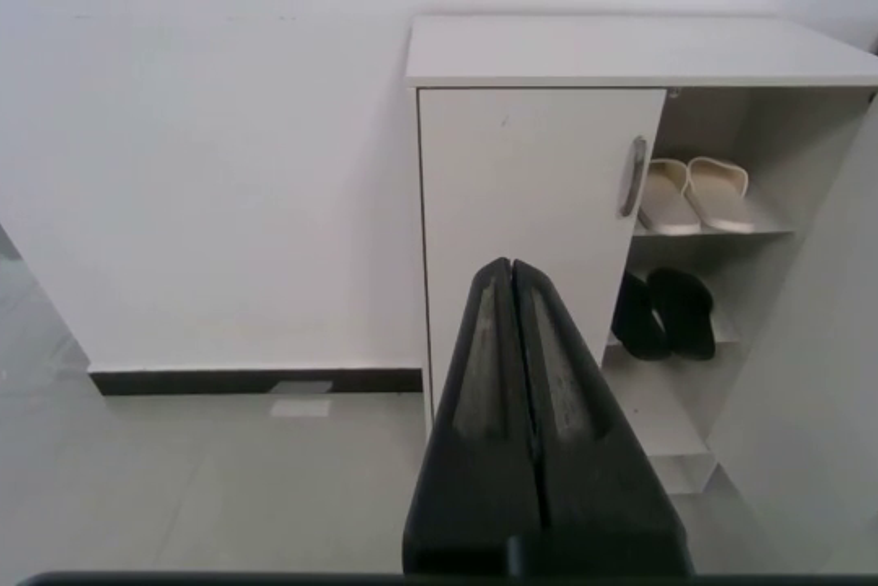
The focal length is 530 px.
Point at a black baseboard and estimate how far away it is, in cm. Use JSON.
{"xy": [352, 380], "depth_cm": 111.1}
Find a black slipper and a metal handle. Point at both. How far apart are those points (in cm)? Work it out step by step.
Black slipper: pixel (682, 298), depth ≈ 85.0 cm
Metal handle: pixel (638, 140), depth ≈ 51.5 cm
Offset across the image ≈ 23.7 cm
Depth offset = 85.0 - 51.5 = 33.5 cm
Total distance = √(offset across the image² + depth offset²) = √(23.7² + 33.5²) = 41.0 cm
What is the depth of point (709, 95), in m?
0.782
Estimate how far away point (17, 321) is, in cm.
126.8
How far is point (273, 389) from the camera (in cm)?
111.5
